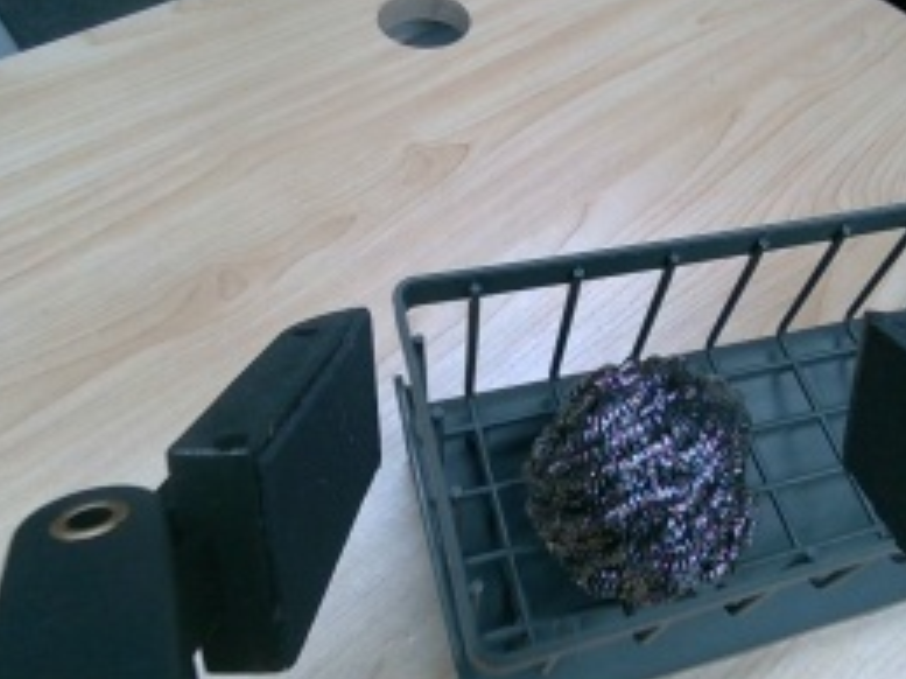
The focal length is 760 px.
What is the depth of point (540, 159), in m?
0.35
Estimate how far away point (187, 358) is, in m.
0.28
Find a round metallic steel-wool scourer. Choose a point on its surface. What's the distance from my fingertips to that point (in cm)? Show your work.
Where the fingertips would meet: at (611, 362), depth ≈ 11.2 cm
Round metallic steel-wool scourer: at (641, 481), depth ≈ 17.0 cm
Ahead = object depth - fingertip depth = 17.0 - 11.2 = 5.8 cm
Right of the fingertips ≈ 1.2 cm
Down from the fingertips ≈ 3.0 cm
Total distance = sqrt(ahead^2 + right^2 + down^2) = sqrt(5.8^2 + 1.2^2 + 3.0^2) = 6.6 cm
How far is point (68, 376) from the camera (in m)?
0.27
